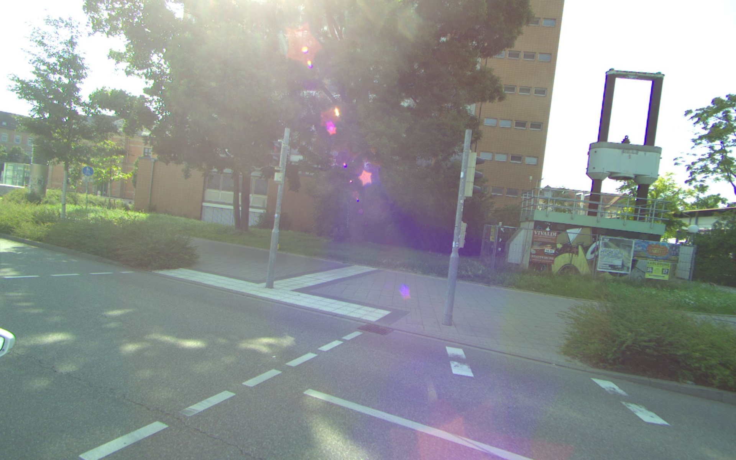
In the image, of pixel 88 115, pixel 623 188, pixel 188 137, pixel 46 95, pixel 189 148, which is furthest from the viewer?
pixel 623 188

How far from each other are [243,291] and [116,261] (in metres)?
4.07

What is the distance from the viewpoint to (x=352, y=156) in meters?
15.0

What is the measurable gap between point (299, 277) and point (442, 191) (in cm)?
878

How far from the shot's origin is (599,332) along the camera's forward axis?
5.60 m

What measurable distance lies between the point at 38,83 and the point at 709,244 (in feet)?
143

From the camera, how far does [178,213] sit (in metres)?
32.4

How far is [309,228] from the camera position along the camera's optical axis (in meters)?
30.6

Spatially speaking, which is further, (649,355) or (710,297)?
(710,297)

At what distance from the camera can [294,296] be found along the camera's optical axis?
26.5 ft

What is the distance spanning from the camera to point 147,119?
16518 millimetres

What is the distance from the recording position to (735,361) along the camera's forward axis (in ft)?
15.7

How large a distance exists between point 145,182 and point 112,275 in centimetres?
2894

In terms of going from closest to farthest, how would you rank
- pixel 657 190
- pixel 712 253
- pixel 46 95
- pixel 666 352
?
pixel 666 352, pixel 46 95, pixel 712 253, pixel 657 190

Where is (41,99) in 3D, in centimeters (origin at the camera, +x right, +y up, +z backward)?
(-925, 383, -1065)

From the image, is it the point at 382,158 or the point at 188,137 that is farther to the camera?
the point at 188,137

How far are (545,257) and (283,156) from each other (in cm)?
1062

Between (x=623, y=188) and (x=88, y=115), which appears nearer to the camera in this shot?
(x=88, y=115)

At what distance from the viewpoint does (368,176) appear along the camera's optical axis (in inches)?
588

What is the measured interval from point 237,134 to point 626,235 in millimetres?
16172

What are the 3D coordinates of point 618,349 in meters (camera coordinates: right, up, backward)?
(3.56, -1.50, -5.42)

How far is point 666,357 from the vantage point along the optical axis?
5.36 meters

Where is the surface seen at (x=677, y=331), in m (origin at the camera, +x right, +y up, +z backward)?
(4.34, -1.24, -5.33)
